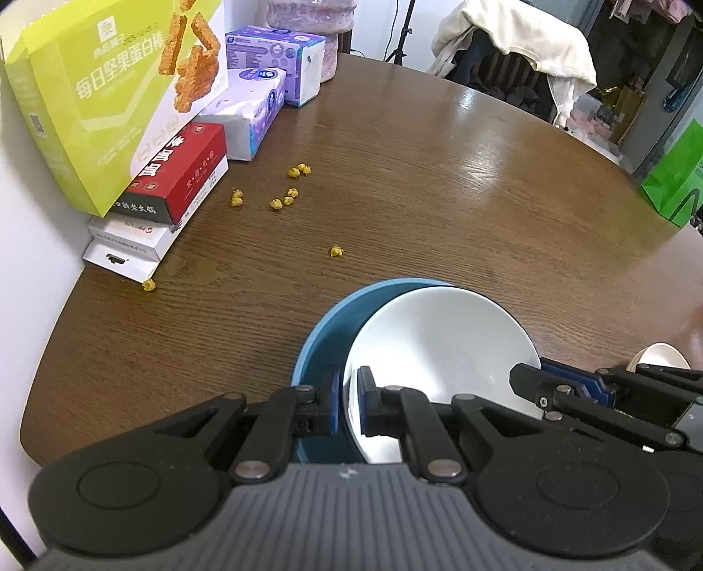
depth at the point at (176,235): 26.3 centimeters
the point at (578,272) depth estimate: 33.5 centimeters
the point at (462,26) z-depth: 87.1 centimeters
